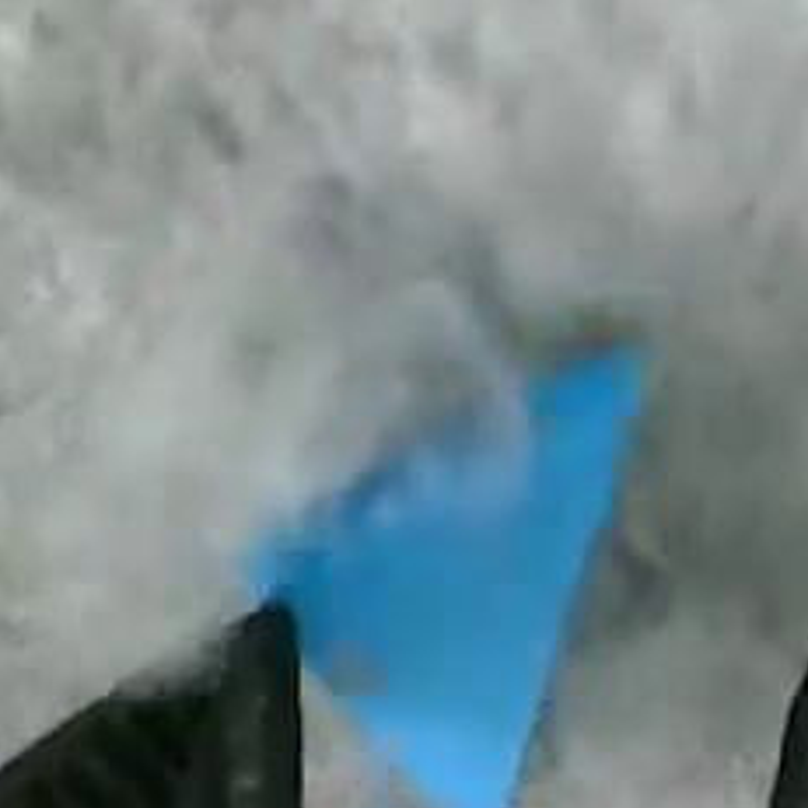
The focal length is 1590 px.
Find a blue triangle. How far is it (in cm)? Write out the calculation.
Position in the image: (431, 582)
Edges: (306, 515), (571, 606)
Apparent size = √((571 - 306)² + (606 - 515)²) = 280 px
Actual size ≈ 2.3 cm
Distance = focal length × actual size / apparent size = 1590 × 2.3 / 280 = 13.1 cm
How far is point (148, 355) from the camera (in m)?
0.123
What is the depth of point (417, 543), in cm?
13.0
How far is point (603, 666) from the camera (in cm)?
13.5
